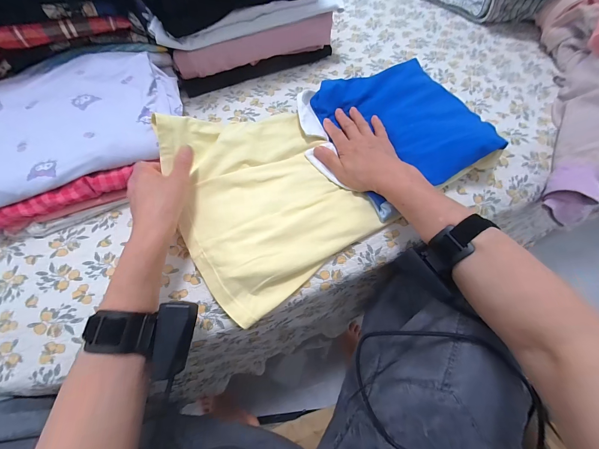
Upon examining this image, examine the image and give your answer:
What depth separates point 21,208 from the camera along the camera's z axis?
31.5 cm

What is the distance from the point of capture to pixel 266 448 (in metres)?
0.38

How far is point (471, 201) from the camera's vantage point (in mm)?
368

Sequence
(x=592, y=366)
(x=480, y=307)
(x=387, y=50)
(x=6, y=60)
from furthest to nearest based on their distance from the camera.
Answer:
(x=387, y=50) > (x=6, y=60) > (x=480, y=307) > (x=592, y=366)

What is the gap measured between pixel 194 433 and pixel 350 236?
0.35 m

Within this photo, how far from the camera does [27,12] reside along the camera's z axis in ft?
1.10

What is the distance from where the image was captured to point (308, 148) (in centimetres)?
39.4

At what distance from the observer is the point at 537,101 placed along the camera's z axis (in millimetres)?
439

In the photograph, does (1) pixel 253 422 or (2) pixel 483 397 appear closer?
(2) pixel 483 397

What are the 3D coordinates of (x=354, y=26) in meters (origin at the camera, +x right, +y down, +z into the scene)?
(0.125, -0.445, 0.567)

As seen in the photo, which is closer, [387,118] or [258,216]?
[258,216]

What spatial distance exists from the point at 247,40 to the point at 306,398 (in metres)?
0.83

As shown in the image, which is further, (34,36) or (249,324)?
(34,36)

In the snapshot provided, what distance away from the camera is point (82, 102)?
1.175ft

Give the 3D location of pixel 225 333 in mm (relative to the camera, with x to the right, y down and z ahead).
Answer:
(-93, 137, 316)

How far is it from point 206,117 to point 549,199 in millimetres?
566

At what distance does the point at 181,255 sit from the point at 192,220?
4.9 centimetres

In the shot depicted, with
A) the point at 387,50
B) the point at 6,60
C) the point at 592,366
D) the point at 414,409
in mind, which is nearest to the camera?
the point at 592,366

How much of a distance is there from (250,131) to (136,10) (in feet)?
0.85

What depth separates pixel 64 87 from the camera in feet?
1.19

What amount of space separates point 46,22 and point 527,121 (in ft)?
2.42

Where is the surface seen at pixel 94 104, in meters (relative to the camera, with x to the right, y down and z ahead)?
(-0.293, -0.172, 0.362)

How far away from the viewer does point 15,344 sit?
0.934ft
